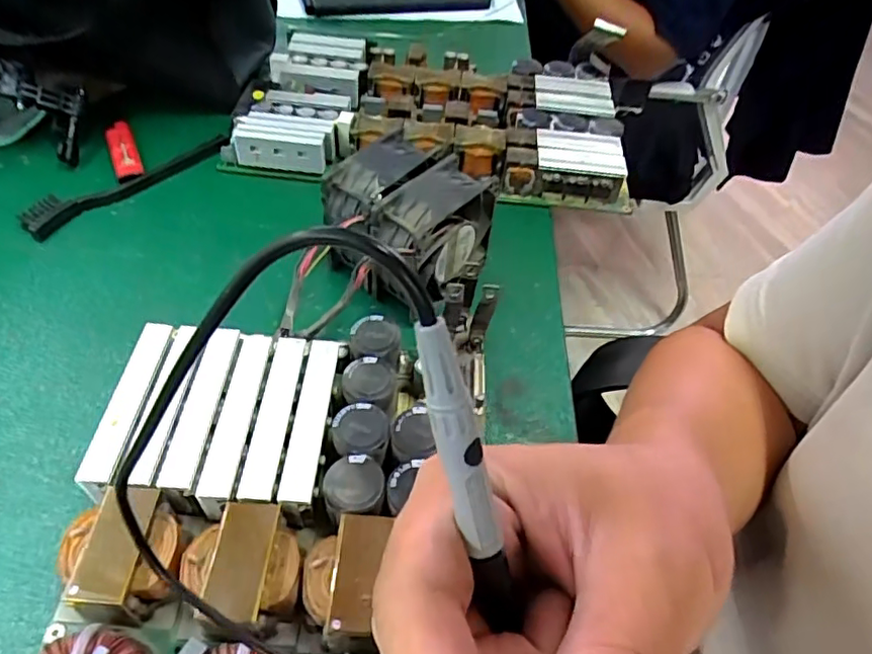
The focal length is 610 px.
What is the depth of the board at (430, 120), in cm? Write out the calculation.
Edges: (232, 123), (624, 165)
Real size parallel to the image plane: about 35.4 cm
Size in pixels = sqrt((624 - 232)^2 + (165 - 123)^2) = 394 px
Distance from the camera = focal length * real size / size in pixels = 610 * 35.4 / 394 = 54.8 cm
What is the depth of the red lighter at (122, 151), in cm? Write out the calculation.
Edges: (114, 123), (131, 178)
Real size parallel to the image plane: about 4.8 cm
Size in pixels = sqrt((131 - 114)^2 + (178 - 123)^2) = 58 px
Distance from the camera = focal length * real size / size in pixels = 610 * 4.8 / 58 = 50.5 cm
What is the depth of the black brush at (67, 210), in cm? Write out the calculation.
Edges: (28, 233), (221, 136)
Real size parallel to the image plane: about 16.7 cm
Size in pixels = sqrt((221 - 28)^2 + (233 - 136)^2) = 216 px
Distance from the camera = focal length * real size / size in pixels = 610 * 16.7 / 216 = 47.2 cm
